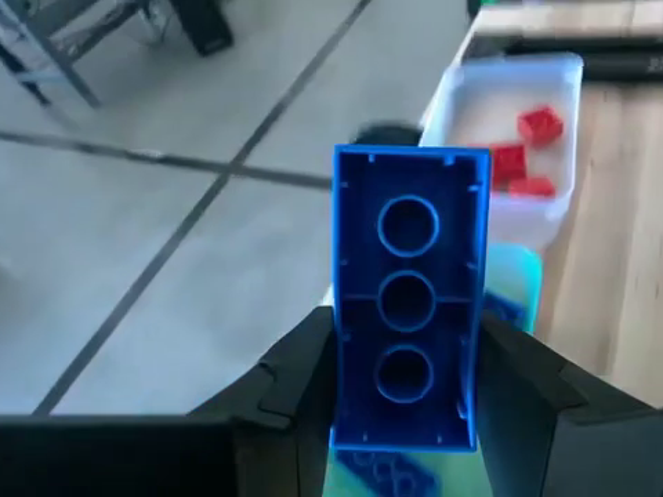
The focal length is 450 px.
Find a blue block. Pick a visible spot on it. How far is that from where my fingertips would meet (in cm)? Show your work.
Where the fingertips would meet: at (401, 331), depth ≈ 11.0 cm
Blue block: at (410, 336), depth ≈ 9.8 cm
Forward = object depth - fingertip depth = 9.8 - 11.0 = -1.2 cm
Right of the fingertips ≈ 0.1 cm
Down from the fingertips ≈ -0.1 cm
Total distance = sqrt(forward^2 + right^2 + down^2) = sqrt((-1.2)^2 + 0.1^2 + (-0.1)^2) = 1.2 cm
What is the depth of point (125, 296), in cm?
171.7
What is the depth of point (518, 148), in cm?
41.6
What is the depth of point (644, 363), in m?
0.297
